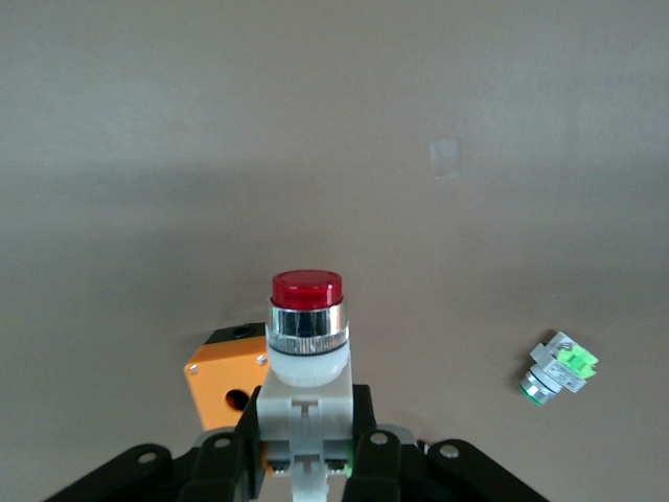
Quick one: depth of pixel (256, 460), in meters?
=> About 0.129 meters from the camera.
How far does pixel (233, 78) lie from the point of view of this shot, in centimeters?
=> Estimated at 32.1 centimeters.
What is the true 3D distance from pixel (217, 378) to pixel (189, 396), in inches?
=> 4.2 inches or so.
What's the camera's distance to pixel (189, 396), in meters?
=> Somewhere near 0.403 meters.
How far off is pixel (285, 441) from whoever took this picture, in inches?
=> Its depth is about 5.2 inches.
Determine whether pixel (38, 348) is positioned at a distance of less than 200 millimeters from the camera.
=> no
